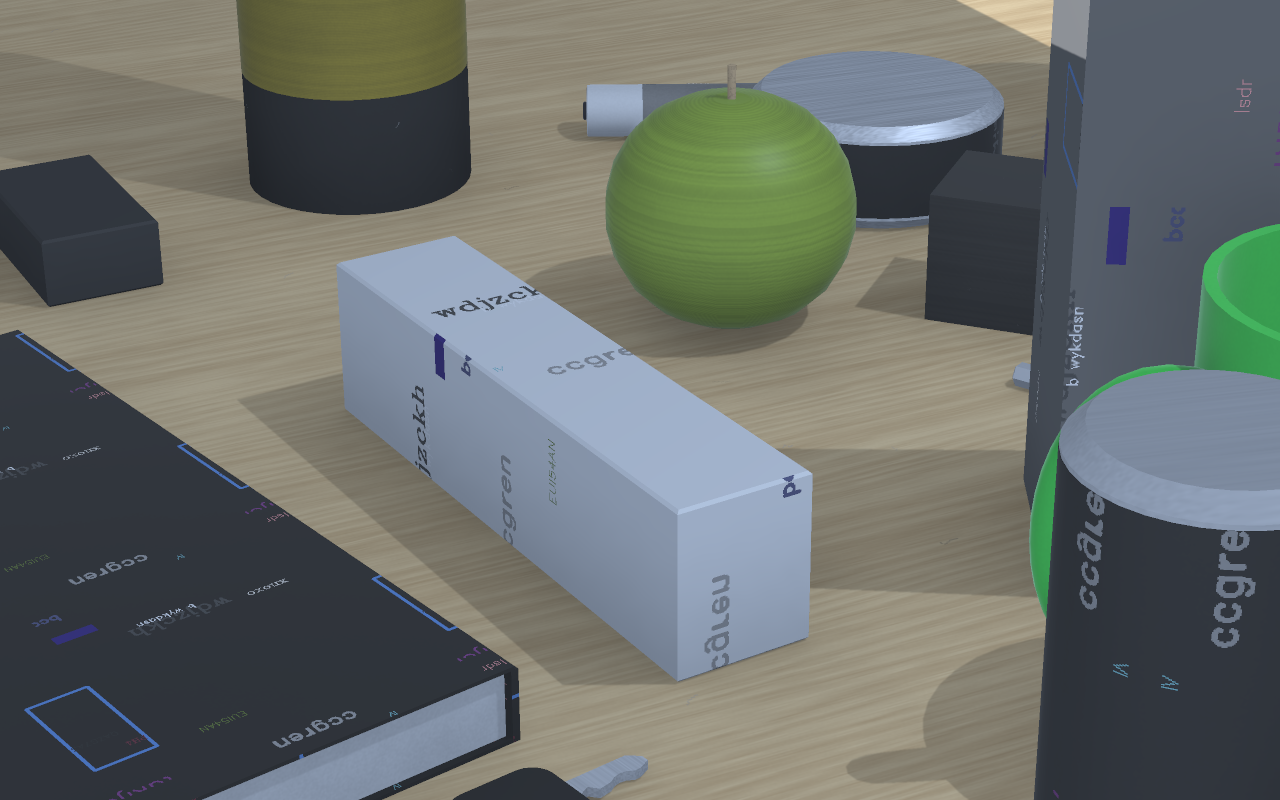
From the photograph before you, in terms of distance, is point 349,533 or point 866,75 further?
point 866,75

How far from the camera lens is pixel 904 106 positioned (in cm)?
87.8

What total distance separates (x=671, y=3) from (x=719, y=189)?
0.350m

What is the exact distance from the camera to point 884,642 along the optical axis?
64.0 centimetres

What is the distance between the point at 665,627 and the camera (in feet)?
2.042

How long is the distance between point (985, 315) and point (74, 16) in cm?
45.6

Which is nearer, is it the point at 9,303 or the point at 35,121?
the point at 9,303

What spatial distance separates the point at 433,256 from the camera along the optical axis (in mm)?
739

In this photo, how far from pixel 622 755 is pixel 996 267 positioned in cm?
25.5

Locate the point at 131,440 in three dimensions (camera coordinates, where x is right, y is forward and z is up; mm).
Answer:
(-132, 696, -10)

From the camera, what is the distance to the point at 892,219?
871mm

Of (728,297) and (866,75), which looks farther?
(866,75)

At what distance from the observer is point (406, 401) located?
71.8cm

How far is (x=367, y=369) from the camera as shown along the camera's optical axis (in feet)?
2.412

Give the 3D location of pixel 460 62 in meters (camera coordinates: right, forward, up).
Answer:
(-0.060, 0.895, 0.112)

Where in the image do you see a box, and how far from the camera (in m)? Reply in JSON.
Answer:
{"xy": [580, 455], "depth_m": 0.638}

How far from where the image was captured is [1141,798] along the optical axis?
446mm

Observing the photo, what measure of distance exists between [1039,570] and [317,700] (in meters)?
0.158
